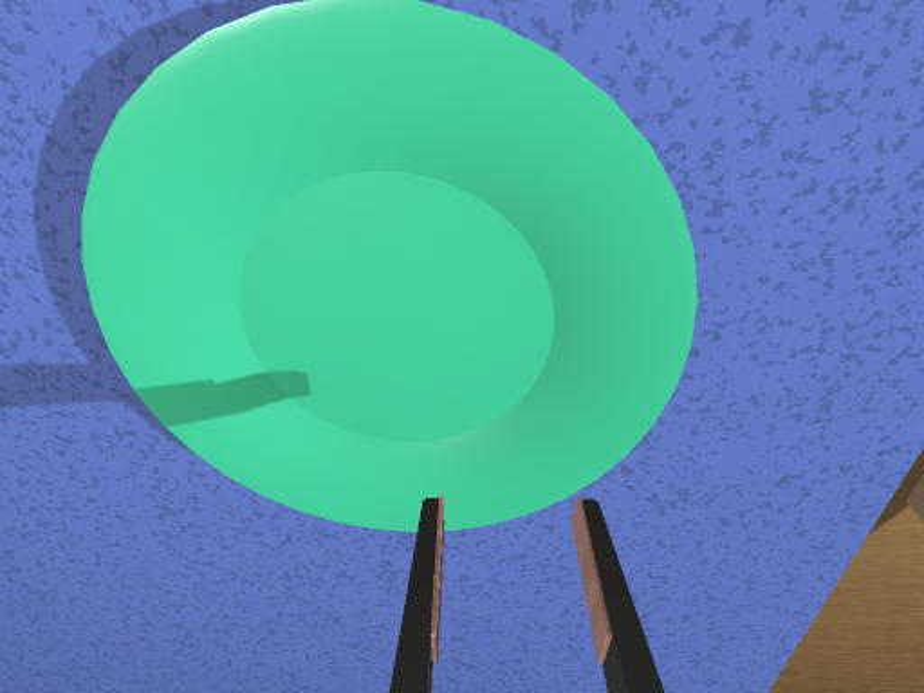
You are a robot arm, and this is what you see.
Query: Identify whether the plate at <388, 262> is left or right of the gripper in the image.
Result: left
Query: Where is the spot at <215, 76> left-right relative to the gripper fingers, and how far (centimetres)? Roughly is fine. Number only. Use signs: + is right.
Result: -7
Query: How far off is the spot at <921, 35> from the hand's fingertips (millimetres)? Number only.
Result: 142
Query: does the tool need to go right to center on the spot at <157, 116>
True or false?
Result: false
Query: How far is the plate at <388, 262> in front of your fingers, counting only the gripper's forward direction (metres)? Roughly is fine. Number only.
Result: 0.05
